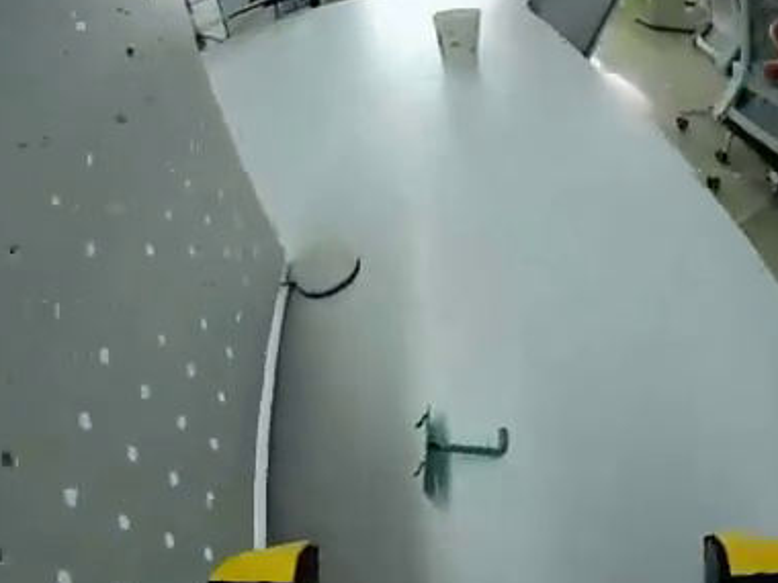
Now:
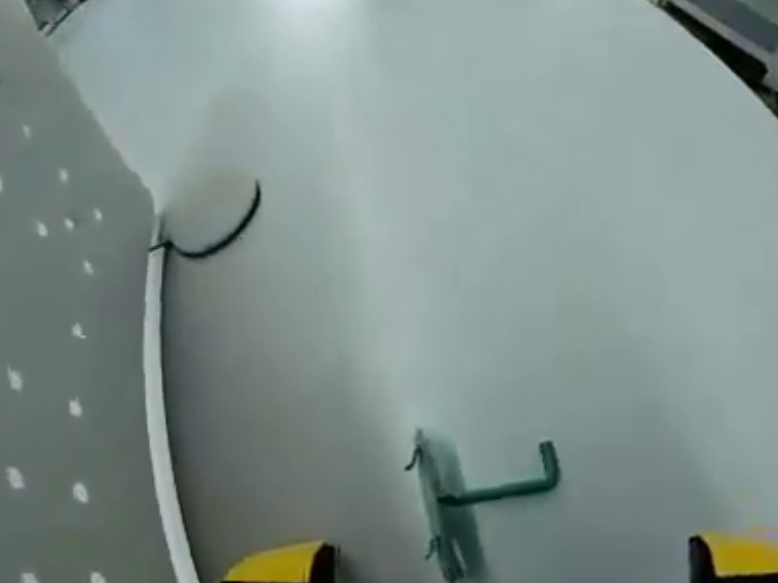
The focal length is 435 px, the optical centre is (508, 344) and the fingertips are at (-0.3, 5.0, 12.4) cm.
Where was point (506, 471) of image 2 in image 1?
[476, 438]
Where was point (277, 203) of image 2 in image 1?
[372, 270]
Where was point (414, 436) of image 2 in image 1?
[425, 408]
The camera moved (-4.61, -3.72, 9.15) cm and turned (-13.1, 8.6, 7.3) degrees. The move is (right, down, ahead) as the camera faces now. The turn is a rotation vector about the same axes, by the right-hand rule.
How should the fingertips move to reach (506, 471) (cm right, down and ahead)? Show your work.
Same point in image 1: (476, 438)
Lens distortion: small
Corrected for the turn = (476, 438) rotated by (13.1, -8.6, -7.3) degrees = (417, 346)
Shift in y = 346 - 471 = -125 px
Pixels from centre = 346 - 344 = 2 px
Depth = (focal length · move down - pixels from centre · move ahead) / shift = (435 · (-3.72) - 2 · 9.15) / (-125) = (-1618.2 - 18.3) / (-125) = -1636.5 / (-125) = 13.1 cm
Right of the camera = (x - centre x) · depth / focal length = (506 - 508) · 13.1 / 435 = -0.1 cm
Down from the camera = (y - centre y) · depth / focal length = (471 - 344) · 13.1 / 435 = 3.8 cm
Offset = (right, down, depth) - fingertips = (-0.1, 3.8, 13.1) - (-0.3, 5.0, 12.4) = (0.2, -1.2, 0.7) cm
If I closed now, would that point be between the fingertips? maybe
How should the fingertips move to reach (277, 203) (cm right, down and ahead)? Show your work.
Same point in image 1: (372, 270)
Lens distortion: too large to triangulate
Depth ≈ 16.4 cm
Right of the camera ≈ -10.1 cm
Down from the camera ≈ -6.2 cm
Offset = (right, down, depth) - fingertips = (-10.1, -6.2, 16.4) - (-0.3, 5.0, 12.4) = (-9.8, -11.2, 4.0) cm
If I closed now, would that point be between the fingertips? no
